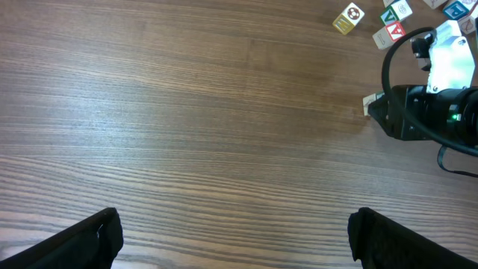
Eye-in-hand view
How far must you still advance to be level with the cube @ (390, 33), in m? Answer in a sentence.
The approach depth from the fingertips to the cube @ (390, 33) is about 0.354 m.

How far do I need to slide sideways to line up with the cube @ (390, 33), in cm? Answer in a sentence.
I need to move sideways to line up with the cube @ (390, 33), and the move is 24.6 cm right.

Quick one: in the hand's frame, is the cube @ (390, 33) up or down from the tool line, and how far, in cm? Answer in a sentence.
The TCP, moving up or down in the end effector's frame to center on the cube @ (390, 33), needs to go 4.9 cm up.

